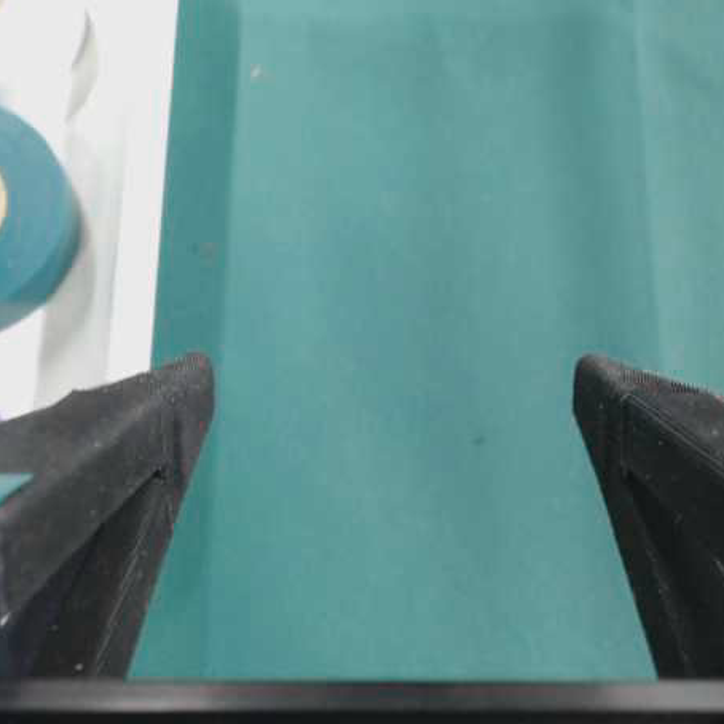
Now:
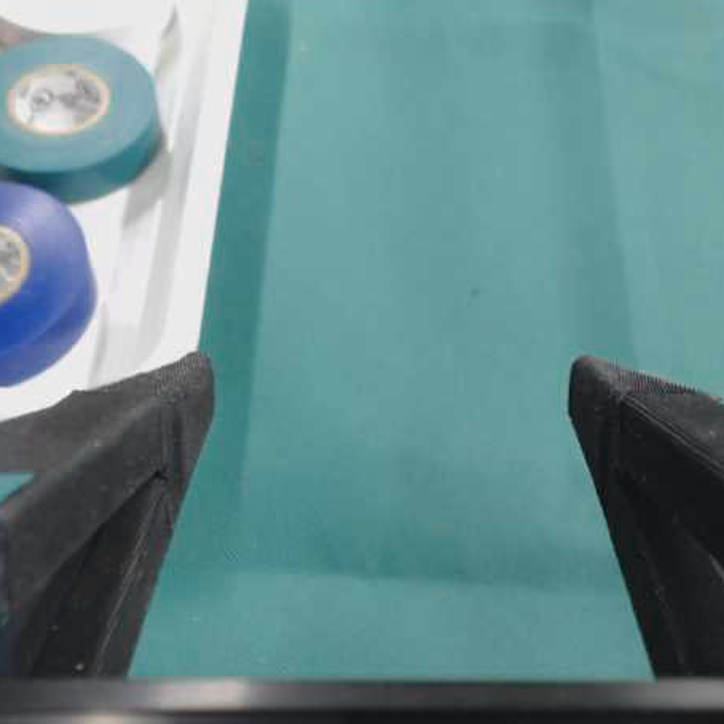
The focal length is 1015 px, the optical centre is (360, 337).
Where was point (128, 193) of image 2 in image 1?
[45, 314]
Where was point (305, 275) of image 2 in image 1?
[269, 426]
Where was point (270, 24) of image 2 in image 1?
[213, 33]
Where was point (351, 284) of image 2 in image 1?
[326, 438]
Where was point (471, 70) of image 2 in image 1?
[473, 96]
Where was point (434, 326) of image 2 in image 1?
[429, 495]
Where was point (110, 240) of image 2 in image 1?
[27, 388]
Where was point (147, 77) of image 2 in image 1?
[54, 159]
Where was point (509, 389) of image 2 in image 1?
[520, 583]
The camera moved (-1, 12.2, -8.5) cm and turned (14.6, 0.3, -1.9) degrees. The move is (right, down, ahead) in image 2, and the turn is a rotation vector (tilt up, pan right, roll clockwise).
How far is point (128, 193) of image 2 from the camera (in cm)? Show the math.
Same point in image 1: (45, 314)
Lens distortion: small
Corrected for the turn = (45, 314) rotated by (-14.6, -0.3, 1.9) degrees = (27, 566)
Parallax in y = 566 - 193 = 373 px
Pixels from centre = 566 - 337 = 229 px
Depth = (focal length · move down - pixels from centre · move ahead) / parallax = (1015 · 12.2 - 229 · (-8.5)) / 373 = (12383 - (-1946.5)) / 373 = 14329.5 / 373 = 38.4 cm
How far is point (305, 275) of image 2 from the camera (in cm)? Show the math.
Same point in image 1: (269, 426)
Lens distortion: small
Corrected for the turn = (269, 426) rotated by (-14.6, -0.3, 1.9) degrees = (251, 695)
Parallax in y = 695 - 275 = 420 px
Pixels from centre = 695 - 337 = 358 px
Depth = (focal length · move down - pixels from centre · move ahead) / parallax = (1015 · 12.2 - 358 · (-8.5)) / 420 = (12383 - (-3043)) / 420 = 15426 / 420 = 36.7 cm
